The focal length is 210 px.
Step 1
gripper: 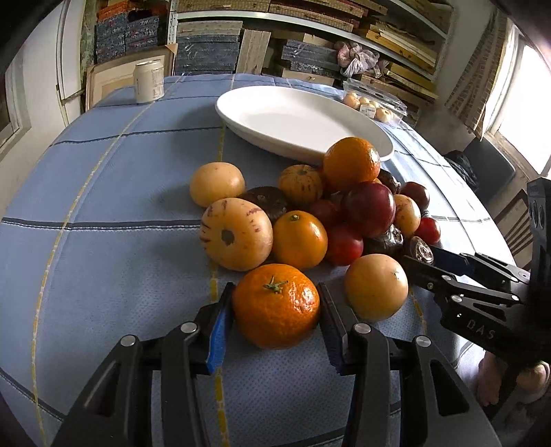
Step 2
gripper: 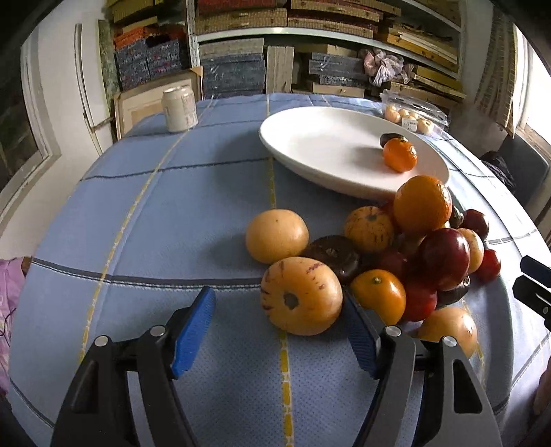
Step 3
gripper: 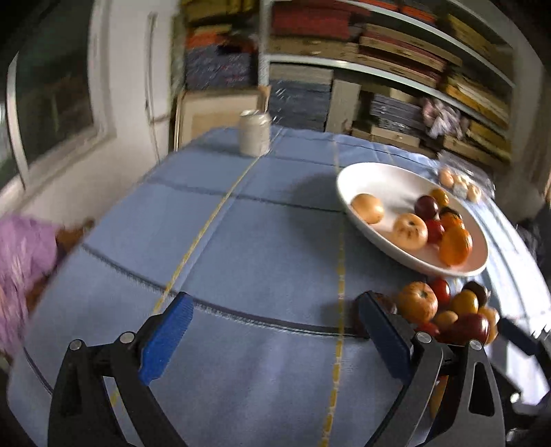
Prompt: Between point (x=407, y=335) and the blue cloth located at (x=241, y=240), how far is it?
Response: 0.190 m or so.

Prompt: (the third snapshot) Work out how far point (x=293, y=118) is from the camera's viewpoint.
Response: Estimated at 1.221 m.

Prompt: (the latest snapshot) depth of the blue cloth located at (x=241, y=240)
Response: 0.230 m, roughly.

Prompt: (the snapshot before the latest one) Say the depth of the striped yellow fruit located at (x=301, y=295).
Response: Around 0.099 m.

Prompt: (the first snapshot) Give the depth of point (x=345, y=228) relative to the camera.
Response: It's 0.141 m away.

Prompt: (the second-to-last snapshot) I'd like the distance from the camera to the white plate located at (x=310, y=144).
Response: Approximately 0.271 m.

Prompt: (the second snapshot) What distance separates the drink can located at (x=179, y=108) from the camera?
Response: About 0.308 m.

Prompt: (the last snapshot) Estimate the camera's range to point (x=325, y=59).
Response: Approximately 0.902 m.

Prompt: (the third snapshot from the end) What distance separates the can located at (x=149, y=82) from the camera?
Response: 0.267 m from the camera.

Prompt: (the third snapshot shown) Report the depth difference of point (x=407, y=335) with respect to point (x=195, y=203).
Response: Just about -0.207 m.

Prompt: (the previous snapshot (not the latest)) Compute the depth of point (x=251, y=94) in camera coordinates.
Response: The camera is 1.117 m from point (x=251, y=94).

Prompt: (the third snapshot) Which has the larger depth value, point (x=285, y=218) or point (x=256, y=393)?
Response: That would be point (x=285, y=218).

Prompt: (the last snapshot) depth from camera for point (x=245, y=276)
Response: It's about 0.195 m away.

